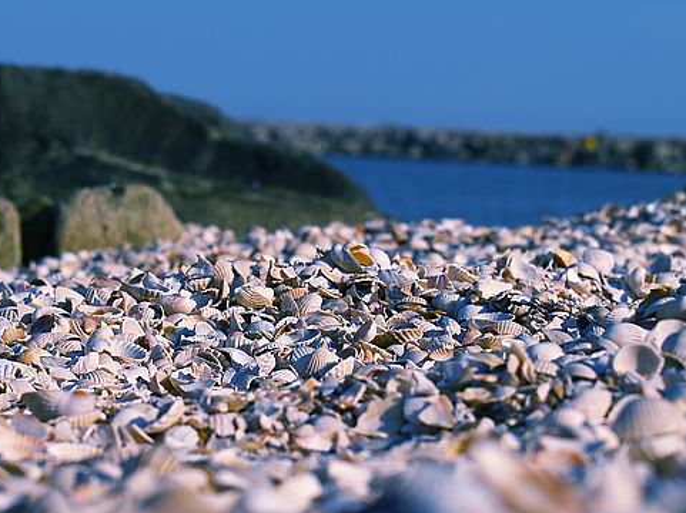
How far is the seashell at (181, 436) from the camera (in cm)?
280.1
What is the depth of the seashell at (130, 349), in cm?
368.0
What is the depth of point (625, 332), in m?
3.369
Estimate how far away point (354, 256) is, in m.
4.811
